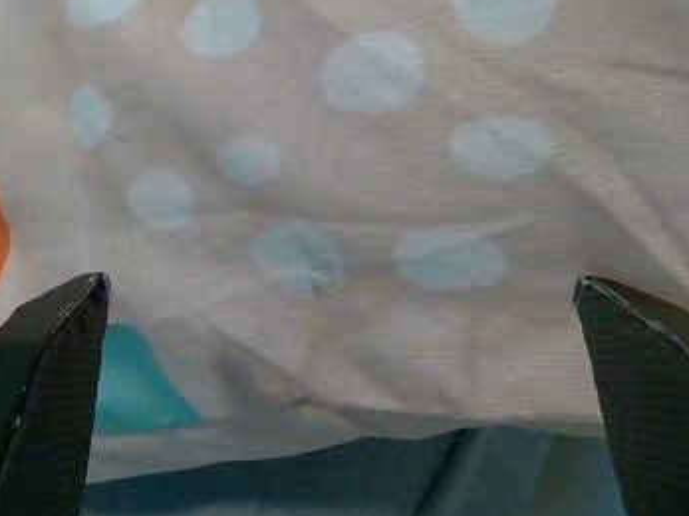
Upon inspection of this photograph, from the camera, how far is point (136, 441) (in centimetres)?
19.2

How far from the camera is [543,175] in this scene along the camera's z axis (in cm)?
12.3

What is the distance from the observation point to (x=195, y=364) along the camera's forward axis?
16.6 cm

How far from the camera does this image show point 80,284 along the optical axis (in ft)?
0.356

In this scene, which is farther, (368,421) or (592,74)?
(368,421)

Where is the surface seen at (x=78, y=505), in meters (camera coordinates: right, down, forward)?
(-0.031, 0.029, 0.093)

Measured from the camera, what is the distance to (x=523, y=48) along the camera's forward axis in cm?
11.9

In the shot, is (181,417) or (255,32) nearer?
(255,32)

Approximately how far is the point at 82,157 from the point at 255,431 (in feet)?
0.230

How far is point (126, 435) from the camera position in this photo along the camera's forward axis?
190mm

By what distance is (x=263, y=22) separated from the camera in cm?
13.7

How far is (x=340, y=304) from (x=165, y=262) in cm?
3.8

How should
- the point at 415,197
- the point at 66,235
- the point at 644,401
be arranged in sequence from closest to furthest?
the point at 644,401 → the point at 415,197 → the point at 66,235

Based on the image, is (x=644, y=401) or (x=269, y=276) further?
(x=269, y=276)

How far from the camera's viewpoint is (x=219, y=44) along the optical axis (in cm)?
14.2

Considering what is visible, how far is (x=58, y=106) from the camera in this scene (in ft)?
0.542

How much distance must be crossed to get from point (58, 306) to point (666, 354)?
0.235 feet

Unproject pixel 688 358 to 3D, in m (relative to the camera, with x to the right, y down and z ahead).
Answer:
(0.036, 0.010, 0.090)

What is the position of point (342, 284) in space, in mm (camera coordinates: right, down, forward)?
(-1, 5, 144)

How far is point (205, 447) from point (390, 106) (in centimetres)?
10.2

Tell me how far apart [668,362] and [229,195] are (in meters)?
0.082

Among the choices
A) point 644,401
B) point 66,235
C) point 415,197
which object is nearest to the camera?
point 644,401

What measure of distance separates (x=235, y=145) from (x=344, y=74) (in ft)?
0.082
